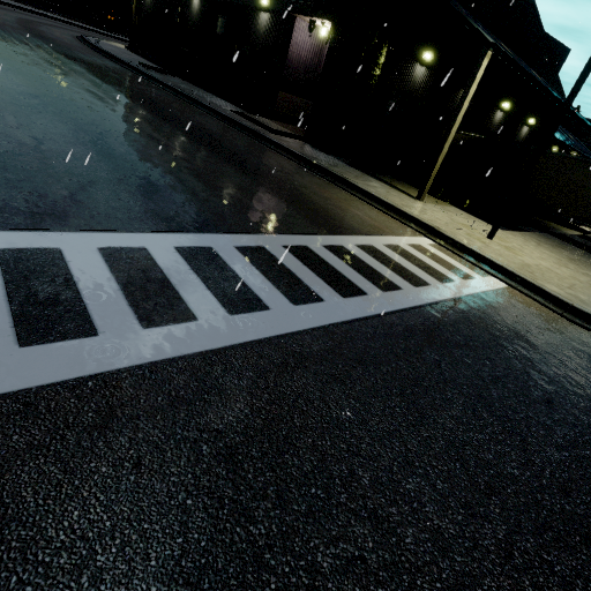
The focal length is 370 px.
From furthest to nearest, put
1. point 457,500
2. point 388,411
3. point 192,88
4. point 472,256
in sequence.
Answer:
point 192,88
point 472,256
point 388,411
point 457,500

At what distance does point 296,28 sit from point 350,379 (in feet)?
68.4

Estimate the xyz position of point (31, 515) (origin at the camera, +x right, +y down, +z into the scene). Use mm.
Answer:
(-1618, 1358, 2352)

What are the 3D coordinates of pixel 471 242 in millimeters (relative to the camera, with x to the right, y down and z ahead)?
(5440, -1611, 11090)

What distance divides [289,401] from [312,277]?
9.82ft

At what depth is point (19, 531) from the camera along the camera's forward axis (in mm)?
2266

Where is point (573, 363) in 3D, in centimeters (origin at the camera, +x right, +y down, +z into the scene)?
(511, 124, 646)

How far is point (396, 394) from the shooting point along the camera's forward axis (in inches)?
170

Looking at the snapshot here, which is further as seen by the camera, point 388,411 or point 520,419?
point 520,419

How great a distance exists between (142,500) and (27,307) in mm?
2458

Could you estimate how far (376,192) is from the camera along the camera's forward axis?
13.4m

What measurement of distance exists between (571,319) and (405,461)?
740cm

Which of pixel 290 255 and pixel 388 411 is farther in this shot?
pixel 290 255

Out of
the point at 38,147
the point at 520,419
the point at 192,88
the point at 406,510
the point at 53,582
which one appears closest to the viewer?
the point at 53,582

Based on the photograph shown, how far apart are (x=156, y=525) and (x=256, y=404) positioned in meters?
1.33

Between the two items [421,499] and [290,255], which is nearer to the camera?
[421,499]

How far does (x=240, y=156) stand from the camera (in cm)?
1291

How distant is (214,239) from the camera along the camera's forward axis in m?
6.56

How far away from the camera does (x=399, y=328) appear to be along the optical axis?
572cm

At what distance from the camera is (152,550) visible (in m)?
2.35

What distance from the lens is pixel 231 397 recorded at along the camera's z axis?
3.59 metres

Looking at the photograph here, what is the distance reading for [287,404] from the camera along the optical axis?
370 cm

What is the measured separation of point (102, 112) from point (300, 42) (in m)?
12.3
